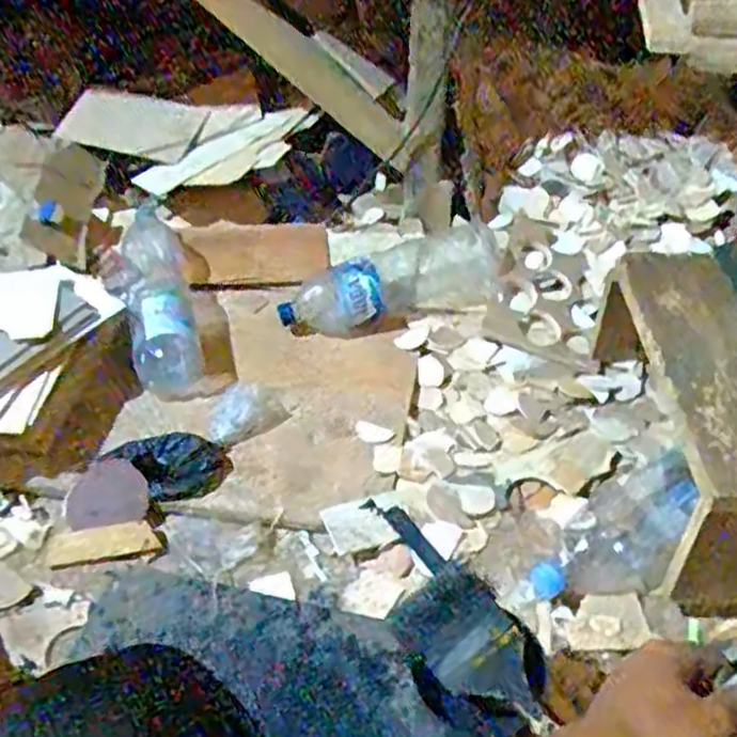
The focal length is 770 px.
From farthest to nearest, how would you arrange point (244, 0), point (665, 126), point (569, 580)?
point (665, 126)
point (244, 0)
point (569, 580)

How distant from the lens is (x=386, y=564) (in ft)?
2.73

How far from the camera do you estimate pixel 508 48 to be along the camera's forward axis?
114.0 cm

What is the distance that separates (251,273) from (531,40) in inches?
22.14

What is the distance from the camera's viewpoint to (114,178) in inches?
49.66

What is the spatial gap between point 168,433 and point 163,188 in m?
0.55

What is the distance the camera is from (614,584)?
0.81m

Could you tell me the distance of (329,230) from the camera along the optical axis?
1.28 metres

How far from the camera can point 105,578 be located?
2.747 ft

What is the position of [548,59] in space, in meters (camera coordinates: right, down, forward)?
(0.269, -0.463, 1.154)

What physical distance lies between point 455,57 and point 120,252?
57.1 centimetres

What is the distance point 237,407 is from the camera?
967mm

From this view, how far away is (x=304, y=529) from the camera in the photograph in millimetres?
875

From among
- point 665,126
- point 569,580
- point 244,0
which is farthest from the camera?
point 665,126

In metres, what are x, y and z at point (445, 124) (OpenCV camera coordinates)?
(0.122, -0.385, 1.216)

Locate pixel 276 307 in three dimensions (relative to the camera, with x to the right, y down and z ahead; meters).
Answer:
(-0.133, -0.088, 1.109)

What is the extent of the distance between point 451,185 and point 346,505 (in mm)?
614

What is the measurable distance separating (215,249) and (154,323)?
27.0 centimetres

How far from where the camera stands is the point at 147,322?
0.99 metres

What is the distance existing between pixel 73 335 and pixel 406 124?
621 mm

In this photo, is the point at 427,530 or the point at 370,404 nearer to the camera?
the point at 427,530

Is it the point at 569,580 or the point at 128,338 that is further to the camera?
the point at 128,338

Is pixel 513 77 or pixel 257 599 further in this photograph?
pixel 513 77
